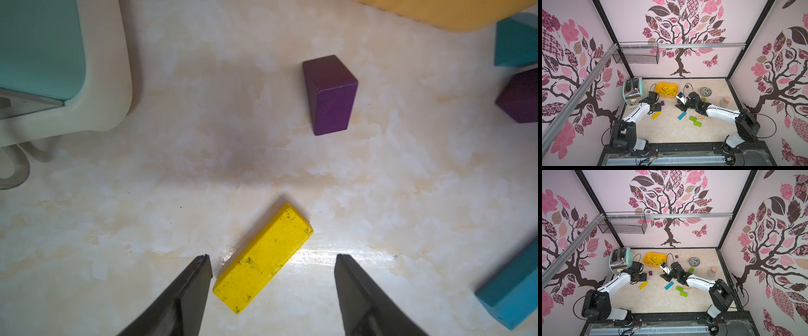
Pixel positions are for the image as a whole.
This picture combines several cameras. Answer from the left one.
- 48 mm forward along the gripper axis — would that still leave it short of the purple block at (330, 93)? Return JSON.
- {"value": true}
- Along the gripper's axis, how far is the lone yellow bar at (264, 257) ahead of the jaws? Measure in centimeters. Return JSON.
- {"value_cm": 3.9}
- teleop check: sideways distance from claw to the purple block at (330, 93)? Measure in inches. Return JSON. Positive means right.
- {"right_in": 1.6}
